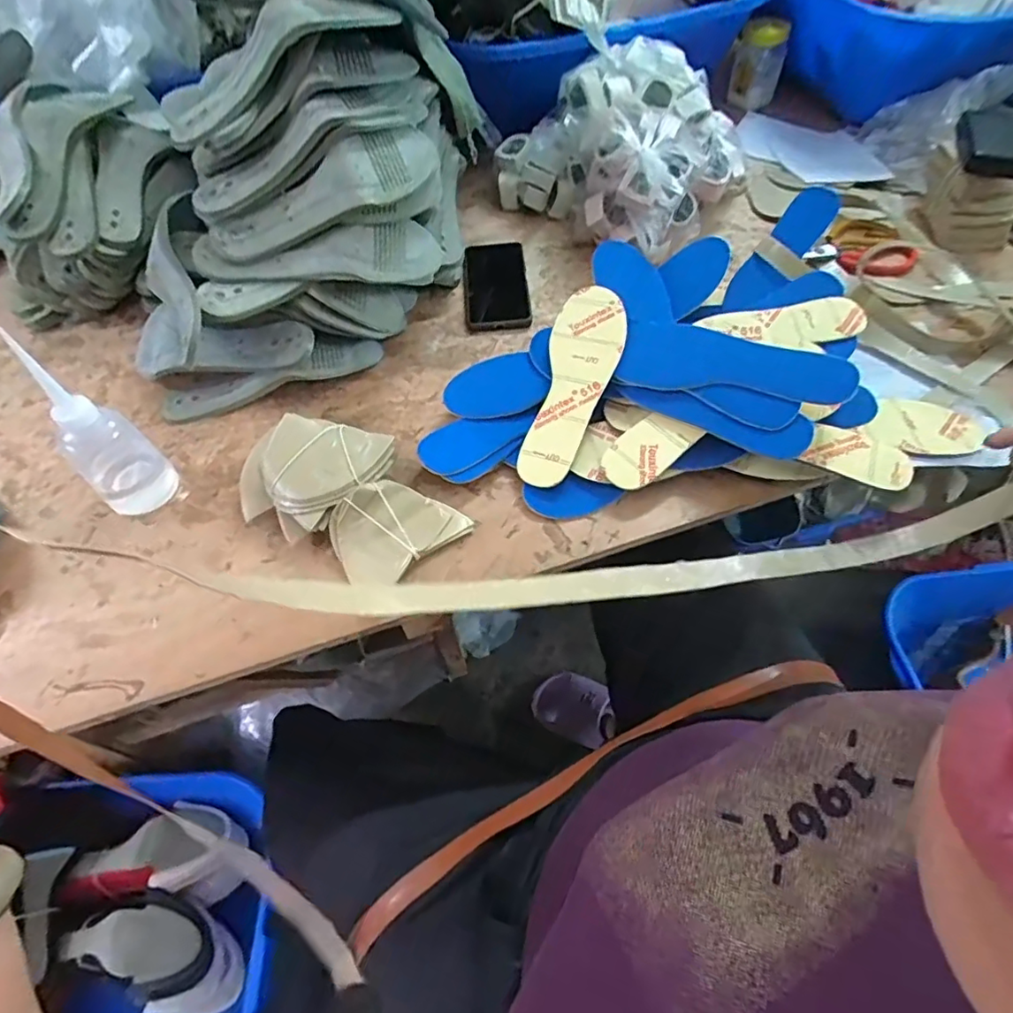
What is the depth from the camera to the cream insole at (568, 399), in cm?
55.2
